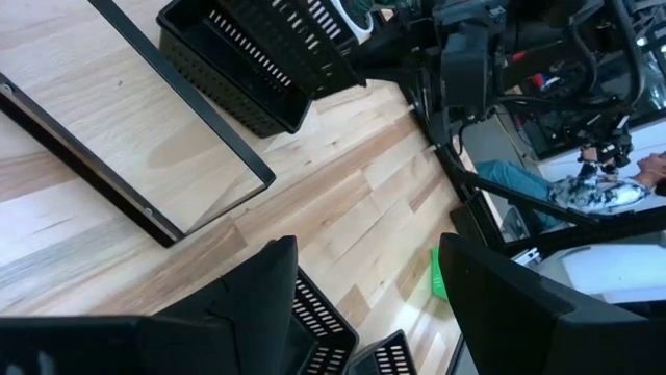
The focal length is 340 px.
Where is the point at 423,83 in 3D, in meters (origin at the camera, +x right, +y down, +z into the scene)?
(0.084, -0.103, 0.324)

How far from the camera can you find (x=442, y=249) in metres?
0.103

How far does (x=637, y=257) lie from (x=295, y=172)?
503.4 cm

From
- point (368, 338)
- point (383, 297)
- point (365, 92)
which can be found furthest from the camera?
point (365, 92)

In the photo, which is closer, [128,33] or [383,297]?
[128,33]

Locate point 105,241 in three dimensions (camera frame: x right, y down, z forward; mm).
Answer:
(-197, 43, 286)

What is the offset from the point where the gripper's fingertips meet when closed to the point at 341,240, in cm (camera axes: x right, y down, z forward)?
(-0.2, 5.2, 38.0)

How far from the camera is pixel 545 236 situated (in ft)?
2.514

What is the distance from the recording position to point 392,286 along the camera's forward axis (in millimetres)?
535

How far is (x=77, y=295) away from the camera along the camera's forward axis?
0.859 ft

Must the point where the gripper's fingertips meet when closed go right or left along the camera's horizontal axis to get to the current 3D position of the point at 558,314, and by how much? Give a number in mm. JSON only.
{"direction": "right", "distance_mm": 28}

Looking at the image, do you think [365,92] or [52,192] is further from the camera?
[365,92]

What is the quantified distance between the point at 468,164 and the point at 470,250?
905mm

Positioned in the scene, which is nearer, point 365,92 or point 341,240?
point 341,240

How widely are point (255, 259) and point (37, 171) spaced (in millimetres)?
287

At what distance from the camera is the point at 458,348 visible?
0.608 meters

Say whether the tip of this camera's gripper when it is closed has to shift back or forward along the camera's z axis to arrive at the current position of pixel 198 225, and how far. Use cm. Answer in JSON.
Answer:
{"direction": "forward", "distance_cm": 19.4}

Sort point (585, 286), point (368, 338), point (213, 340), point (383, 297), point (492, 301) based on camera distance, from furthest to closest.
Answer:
1. point (585, 286)
2. point (383, 297)
3. point (368, 338)
4. point (492, 301)
5. point (213, 340)

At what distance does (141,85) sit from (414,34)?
251 millimetres

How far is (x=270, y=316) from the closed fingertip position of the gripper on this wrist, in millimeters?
42

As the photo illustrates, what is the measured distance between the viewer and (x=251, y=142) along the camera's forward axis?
1.420 ft

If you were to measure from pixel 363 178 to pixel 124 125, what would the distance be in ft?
1.213

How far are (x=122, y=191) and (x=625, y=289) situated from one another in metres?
5.293

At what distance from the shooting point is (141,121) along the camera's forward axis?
29.8 centimetres

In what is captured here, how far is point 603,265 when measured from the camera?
4114 mm

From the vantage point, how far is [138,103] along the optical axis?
30.1cm

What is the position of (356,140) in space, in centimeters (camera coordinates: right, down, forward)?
(3.6, -9.0, 59.8)
